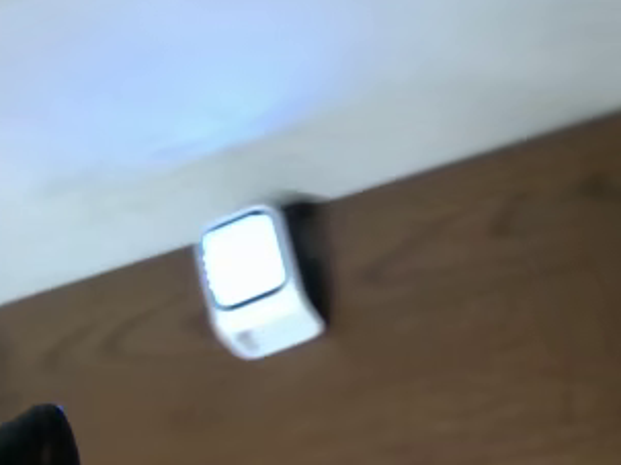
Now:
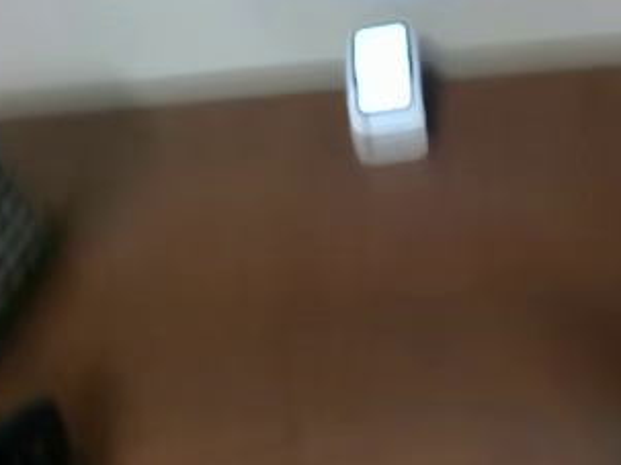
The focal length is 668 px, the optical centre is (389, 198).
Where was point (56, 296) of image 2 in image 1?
out of view
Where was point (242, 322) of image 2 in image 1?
out of view
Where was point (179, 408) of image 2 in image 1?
out of view
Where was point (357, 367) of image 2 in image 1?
out of view
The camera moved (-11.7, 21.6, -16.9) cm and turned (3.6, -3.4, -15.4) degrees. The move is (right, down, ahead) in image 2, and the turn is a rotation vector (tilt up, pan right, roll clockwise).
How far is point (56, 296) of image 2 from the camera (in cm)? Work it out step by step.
In image 1: out of view, so can't triangulate
Estimated depth ≈ 77.1 cm
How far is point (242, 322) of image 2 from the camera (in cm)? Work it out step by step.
In image 1: out of view, so can't triangulate
Estimated depth ≈ 68.4 cm
